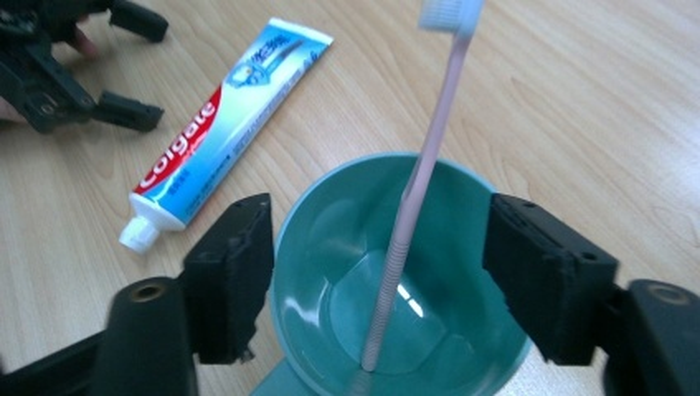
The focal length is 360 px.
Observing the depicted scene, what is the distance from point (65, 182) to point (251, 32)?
0.619ft

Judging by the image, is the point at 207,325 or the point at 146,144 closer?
the point at 207,325

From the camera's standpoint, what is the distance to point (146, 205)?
0.209 m

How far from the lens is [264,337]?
0.206 metres

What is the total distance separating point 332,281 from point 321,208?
0.223 ft

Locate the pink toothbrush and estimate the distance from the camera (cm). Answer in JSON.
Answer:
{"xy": [416, 180], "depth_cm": 13.0}

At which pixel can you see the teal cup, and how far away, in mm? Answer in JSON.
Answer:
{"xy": [331, 248], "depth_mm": 178}

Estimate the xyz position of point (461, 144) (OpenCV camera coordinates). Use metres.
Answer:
(0.078, -0.037, 0.250)

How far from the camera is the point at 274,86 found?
25.8cm

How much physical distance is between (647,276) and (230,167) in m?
0.266

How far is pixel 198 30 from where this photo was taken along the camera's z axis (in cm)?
31.8

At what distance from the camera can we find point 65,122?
22.9 centimetres

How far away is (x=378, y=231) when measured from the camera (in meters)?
0.190

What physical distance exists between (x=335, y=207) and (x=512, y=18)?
0.819 ft

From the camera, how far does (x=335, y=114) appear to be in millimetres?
268

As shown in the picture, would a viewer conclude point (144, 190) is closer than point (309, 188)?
No

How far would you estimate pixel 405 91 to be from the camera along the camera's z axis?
0.893ft

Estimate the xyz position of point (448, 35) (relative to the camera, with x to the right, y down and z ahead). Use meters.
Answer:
(0.081, -0.133, 0.292)

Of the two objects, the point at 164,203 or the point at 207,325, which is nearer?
the point at 207,325
